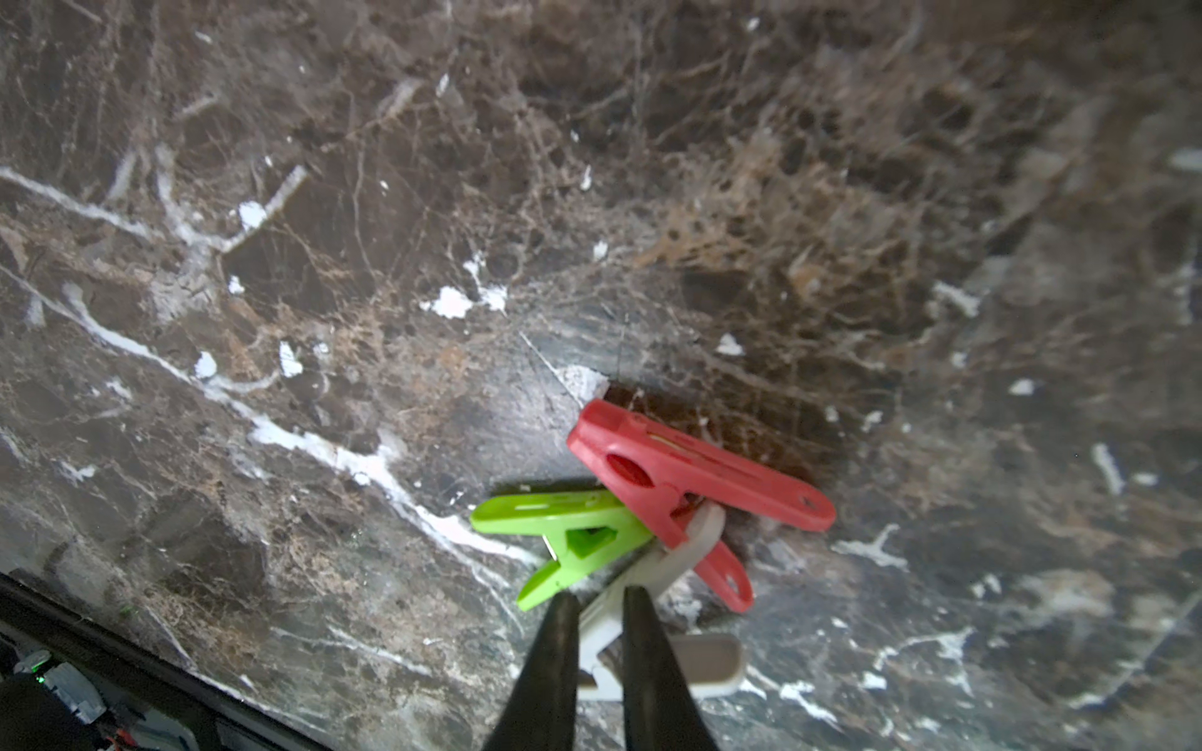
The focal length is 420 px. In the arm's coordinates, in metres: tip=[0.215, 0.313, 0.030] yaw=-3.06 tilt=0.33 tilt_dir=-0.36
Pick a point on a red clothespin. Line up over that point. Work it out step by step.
Red clothespin: at (648, 462)
Spot straight below the gripper: (621, 558)
Offset right in the image ≈ 0.008 m
Offset up in the image ≈ 0.033 m
Image right, in the arm's axes = (cos(yaw), sin(yaw)) = (cos(-3.06), sin(-3.06)) = (-0.997, -0.082)
Image up, in the arm's axes = (-sin(yaw), cos(yaw)) = (0.082, -0.997)
Move = offset right × image right + offset up × image up = 0.008 × (-0.997, -0.082) + 0.033 × (0.082, -0.997) = (-0.005, -0.034) m
Goal = tip + move = (0.215, 0.313) + (-0.005, -0.034) = (0.210, 0.279) m
Distance to move = √((-0.005)² + (-0.034)²) = 0.034 m
Lined up to begin with (within 0.02 m)? 0.034 ≥ 0.02, so no
